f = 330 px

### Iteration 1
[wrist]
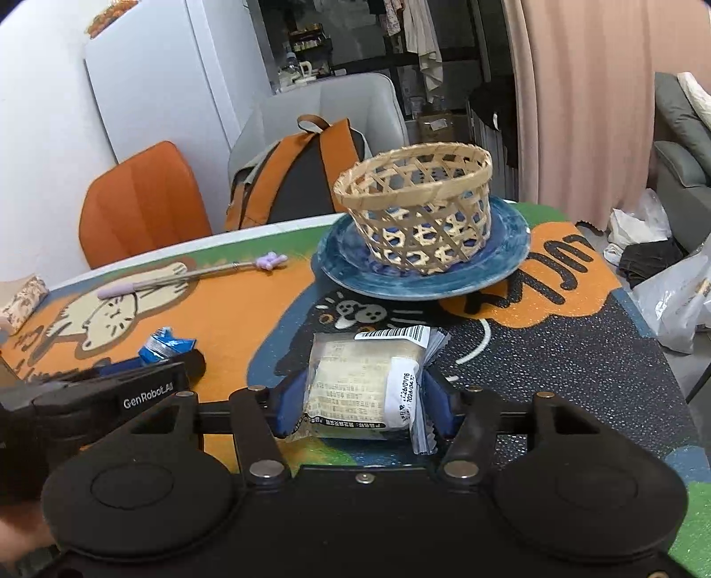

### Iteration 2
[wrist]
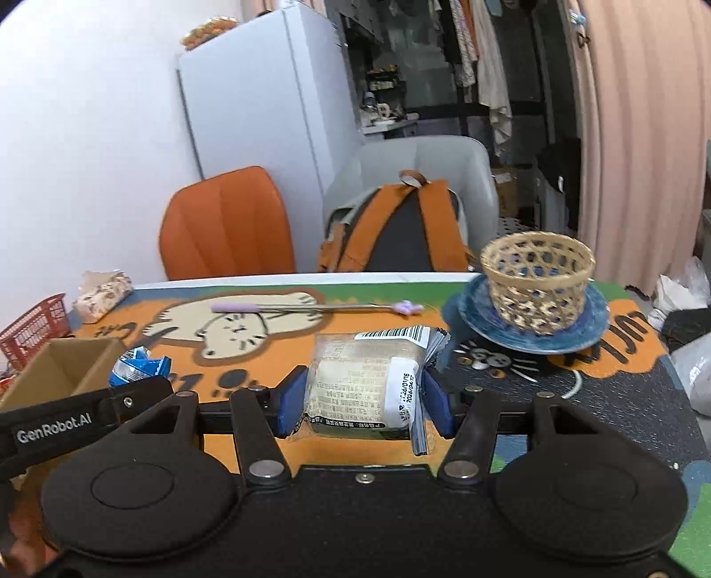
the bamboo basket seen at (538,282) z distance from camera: 24.6 cm
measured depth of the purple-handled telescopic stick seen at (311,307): 42.8 cm
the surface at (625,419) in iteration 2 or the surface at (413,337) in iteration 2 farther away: the surface at (625,419) in iteration 2
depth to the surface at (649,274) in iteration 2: 124.8 cm
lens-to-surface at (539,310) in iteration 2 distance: 26.4 cm
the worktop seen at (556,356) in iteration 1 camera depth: 16.9 cm
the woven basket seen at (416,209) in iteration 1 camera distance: 18.5 cm
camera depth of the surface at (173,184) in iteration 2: 102.5 cm
